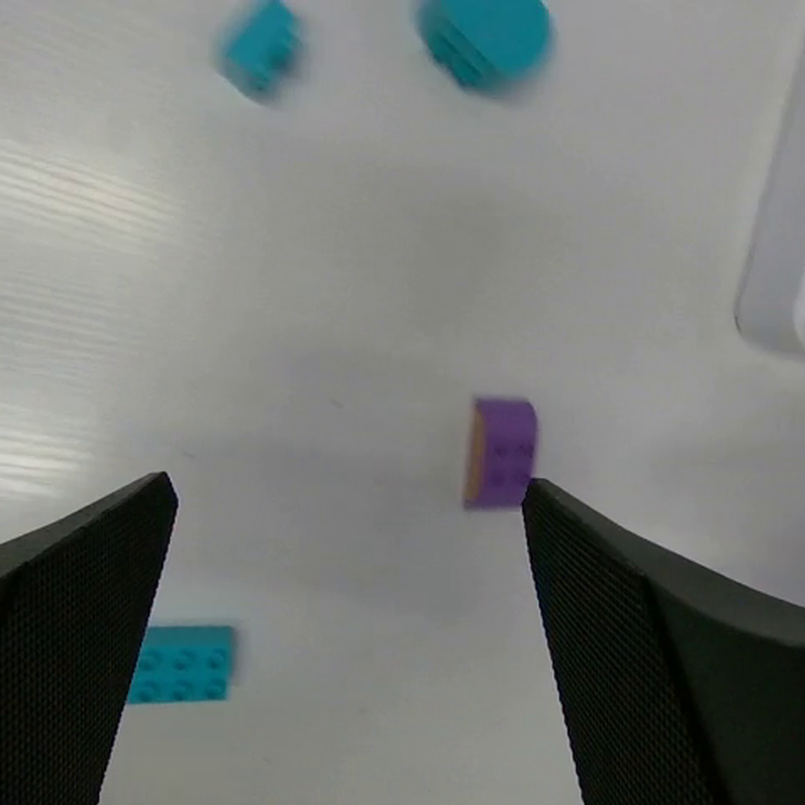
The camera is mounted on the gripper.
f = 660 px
<question>To move the small teal brick at (x=184, y=661) toward the frame edge it is already nearest, should the wrist yaw right or left?</question>
<answer>right</answer>
<question>If the arm must approach the purple lego at (x=502, y=421) from the side without crossing over the small teal brick at (x=184, y=661) in the image, should it come from the left or right?</question>
<answer>right</answer>
<question>Would a line sliding down from the top of the photo reach the purple lego at (x=502, y=421) before the small teal brick at (x=184, y=661)?</question>
<answer>yes</answer>
